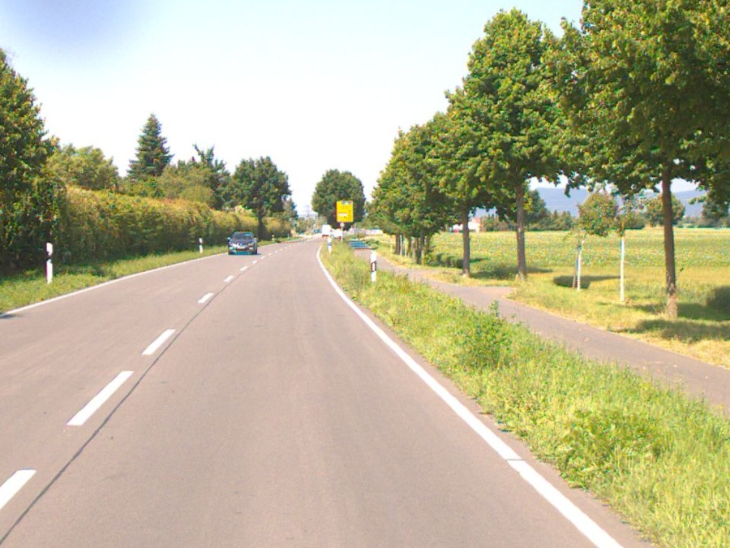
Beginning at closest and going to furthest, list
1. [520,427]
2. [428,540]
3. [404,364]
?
1. [428,540]
2. [520,427]
3. [404,364]

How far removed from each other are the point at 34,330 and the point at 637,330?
14878 millimetres

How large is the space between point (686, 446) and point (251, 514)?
2830mm

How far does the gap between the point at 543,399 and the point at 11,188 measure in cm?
2981

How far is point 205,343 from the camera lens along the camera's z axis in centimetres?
1820

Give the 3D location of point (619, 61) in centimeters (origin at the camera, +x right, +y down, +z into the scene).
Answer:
(475, -379, 2462)

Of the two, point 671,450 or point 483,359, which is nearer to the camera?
point 671,450

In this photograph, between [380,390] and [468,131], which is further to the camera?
[468,131]

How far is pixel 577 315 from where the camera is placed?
112 ft

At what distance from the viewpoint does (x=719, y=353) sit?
24688mm

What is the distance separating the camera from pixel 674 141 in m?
28.8

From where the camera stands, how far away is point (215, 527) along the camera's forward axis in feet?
22.6

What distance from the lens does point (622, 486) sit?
7.94 metres

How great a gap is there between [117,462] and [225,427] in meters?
1.76

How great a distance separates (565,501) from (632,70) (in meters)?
18.2

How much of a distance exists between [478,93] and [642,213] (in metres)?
16.2

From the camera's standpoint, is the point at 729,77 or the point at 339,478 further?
the point at 729,77

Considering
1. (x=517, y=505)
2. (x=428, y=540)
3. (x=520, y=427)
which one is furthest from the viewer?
(x=520, y=427)

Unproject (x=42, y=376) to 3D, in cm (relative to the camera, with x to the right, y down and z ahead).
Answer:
(-347, 105, 1398)

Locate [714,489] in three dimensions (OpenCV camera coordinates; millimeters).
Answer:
(1943, 1144, 7454)

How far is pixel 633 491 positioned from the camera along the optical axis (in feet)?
25.6

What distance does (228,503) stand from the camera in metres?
7.50

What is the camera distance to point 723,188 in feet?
105
